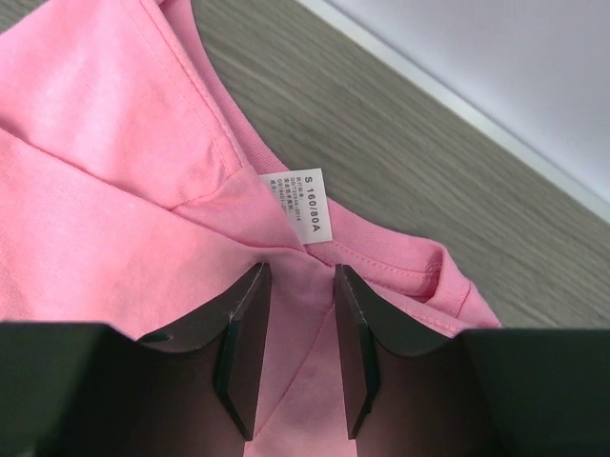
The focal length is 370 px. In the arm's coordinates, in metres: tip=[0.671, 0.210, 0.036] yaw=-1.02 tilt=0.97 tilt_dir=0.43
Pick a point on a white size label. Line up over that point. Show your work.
White size label: pixel (297, 205)
Going straight down, the gripper lands at: (299, 273)
Offset right in the image ≈ -0.001 m
Offset up in the image ≈ 0.027 m
Image right, in the arm's axes = (cos(yaw), sin(yaw)) = (cos(-1.02), sin(-1.02)) = (0.523, -0.852)
Image up, in the arm's axes = (-sin(yaw), cos(yaw)) = (0.852, 0.523)
Move = offset right × image right + offset up × image up = -0.001 × (0.523, -0.852) + 0.027 × (0.852, 0.523) = (0.022, 0.015) m
Target = tip + move = (0.671, 0.210) + (0.022, 0.015) = (0.693, 0.225) m
Length of the move = √(0.022² + 0.015²) = 0.027 m
Already lined up (within 0.02 m)? 0.027 ≥ 0.02, so no
